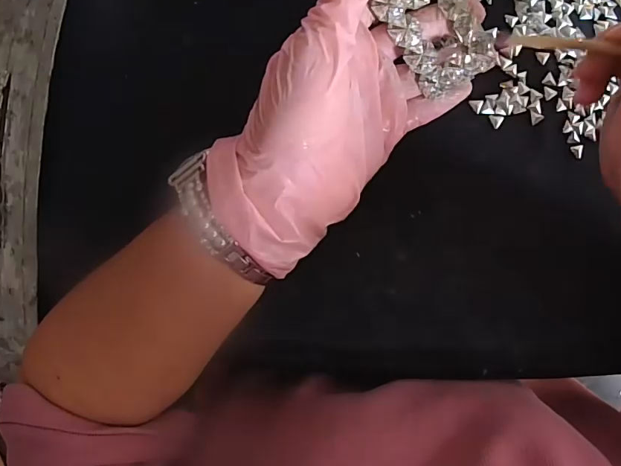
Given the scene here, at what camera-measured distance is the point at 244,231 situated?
0.609ft

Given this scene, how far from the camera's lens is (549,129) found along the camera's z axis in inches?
9.83

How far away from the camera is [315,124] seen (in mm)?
172

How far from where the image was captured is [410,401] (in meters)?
0.252

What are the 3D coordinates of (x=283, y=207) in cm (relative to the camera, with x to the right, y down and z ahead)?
(-1.1, -1.0, 18.7)

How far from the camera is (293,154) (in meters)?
0.175

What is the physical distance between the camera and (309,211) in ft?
0.648

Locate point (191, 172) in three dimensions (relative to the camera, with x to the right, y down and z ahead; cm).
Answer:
(-5.4, -2.6, 20.1)

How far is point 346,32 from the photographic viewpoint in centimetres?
16.8

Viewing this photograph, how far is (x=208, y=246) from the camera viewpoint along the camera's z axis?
193mm

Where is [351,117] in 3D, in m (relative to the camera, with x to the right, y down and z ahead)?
(0.016, -0.048, 0.187)

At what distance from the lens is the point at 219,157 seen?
0.623ft
